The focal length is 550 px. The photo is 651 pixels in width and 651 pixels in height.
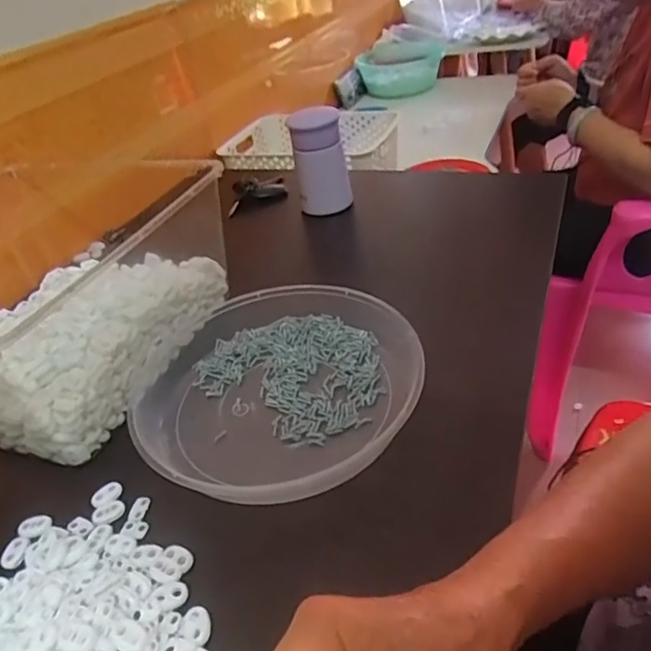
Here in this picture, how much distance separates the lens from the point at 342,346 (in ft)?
1.66

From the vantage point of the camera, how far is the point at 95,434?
0.45m

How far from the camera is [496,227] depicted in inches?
31.48

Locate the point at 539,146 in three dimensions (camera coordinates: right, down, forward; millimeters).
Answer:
(758, -633, 1947)

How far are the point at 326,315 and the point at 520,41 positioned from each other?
144.0cm

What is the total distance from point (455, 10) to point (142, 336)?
203.4 centimetres

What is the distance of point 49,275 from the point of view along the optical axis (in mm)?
685

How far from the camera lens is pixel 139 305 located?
477 millimetres

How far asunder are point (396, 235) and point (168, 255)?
33.6cm

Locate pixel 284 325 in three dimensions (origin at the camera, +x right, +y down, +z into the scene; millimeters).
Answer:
(-40, 0, 543)

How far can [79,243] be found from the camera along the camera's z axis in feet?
2.55

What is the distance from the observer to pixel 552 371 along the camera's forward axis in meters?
1.16

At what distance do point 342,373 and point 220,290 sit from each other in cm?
18.6

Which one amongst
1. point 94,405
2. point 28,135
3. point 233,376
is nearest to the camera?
point 94,405

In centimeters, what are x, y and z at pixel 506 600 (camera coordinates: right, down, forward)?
(7.6, 11.5, 22.9)

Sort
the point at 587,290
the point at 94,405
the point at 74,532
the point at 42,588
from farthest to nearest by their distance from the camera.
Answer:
the point at 587,290 → the point at 94,405 → the point at 74,532 → the point at 42,588

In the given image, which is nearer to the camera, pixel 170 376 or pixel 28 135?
pixel 170 376

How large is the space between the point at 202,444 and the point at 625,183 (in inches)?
34.97

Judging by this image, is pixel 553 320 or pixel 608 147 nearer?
pixel 608 147

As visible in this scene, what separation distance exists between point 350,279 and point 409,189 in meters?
0.16

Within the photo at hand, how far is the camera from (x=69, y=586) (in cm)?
34.3

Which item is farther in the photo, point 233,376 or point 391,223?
point 391,223

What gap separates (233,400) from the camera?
0.48 meters
